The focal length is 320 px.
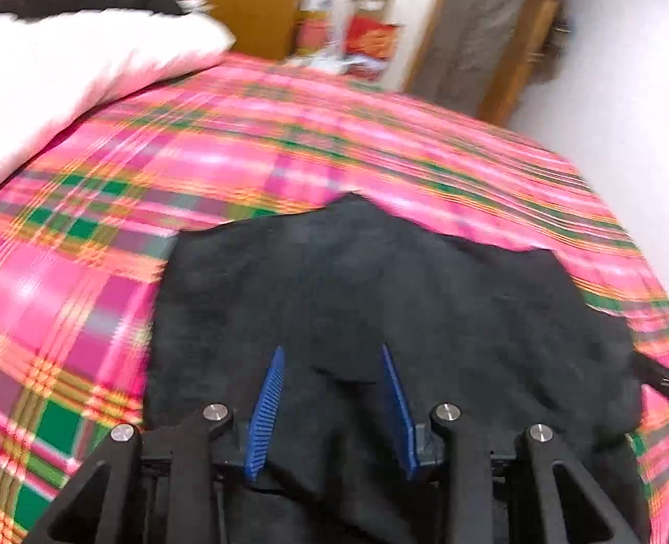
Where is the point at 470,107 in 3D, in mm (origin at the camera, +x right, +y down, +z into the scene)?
(1346, -1600, 2621)

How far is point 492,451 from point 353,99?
88.0cm

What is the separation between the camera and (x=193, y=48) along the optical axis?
0.605 m

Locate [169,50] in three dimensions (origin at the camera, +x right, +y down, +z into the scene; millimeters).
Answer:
(-379, -507, 527)

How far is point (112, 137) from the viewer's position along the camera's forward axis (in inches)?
15.12

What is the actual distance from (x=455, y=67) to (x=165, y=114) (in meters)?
2.839

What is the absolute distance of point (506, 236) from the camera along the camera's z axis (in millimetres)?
465

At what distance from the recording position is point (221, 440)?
0.219 feet

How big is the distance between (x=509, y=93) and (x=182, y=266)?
2.319 meters

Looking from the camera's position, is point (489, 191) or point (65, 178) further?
point (489, 191)

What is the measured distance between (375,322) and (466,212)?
0.380 metres

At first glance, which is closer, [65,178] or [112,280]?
[112,280]

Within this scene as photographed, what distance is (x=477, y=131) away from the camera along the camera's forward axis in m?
0.907

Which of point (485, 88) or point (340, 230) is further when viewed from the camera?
point (485, 88)

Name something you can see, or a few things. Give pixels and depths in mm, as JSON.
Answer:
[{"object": "pink plaid bed", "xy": [75, 326], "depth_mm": 195}]

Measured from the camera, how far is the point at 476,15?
192.5 cm

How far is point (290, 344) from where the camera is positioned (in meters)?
0.165

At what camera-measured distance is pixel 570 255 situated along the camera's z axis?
498 millimetres
